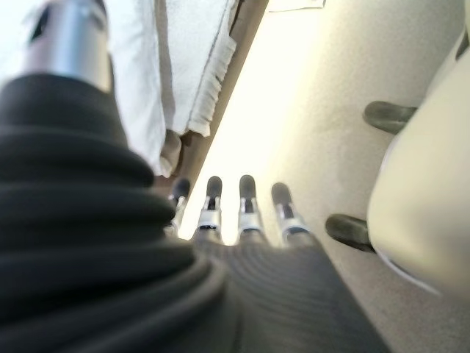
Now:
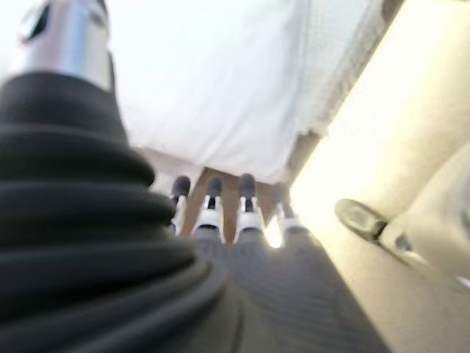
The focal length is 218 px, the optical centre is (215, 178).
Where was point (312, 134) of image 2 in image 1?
[196, 132]
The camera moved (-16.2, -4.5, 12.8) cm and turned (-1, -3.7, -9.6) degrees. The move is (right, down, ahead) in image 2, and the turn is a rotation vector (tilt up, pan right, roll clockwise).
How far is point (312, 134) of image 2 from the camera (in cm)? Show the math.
Same point in image 1: (196, 132)
Lens distortion: small
With the camera's turn undone = (196, 132) rotated by (1, 3.7, 9.6) degrees = (218, 127)
Disparity in x = 218 - 312 = -94 px
Pixels from centre = 218 - 215 = 3 px
Depth = (focal length * move right - pixels from centre * move ahead) / disparity = (218 * (-16.2) - 3 * 12.8) / (-94) = (-3531.6 - 38.4) / (-94) = -3570 / (-94) = 38.0 cm
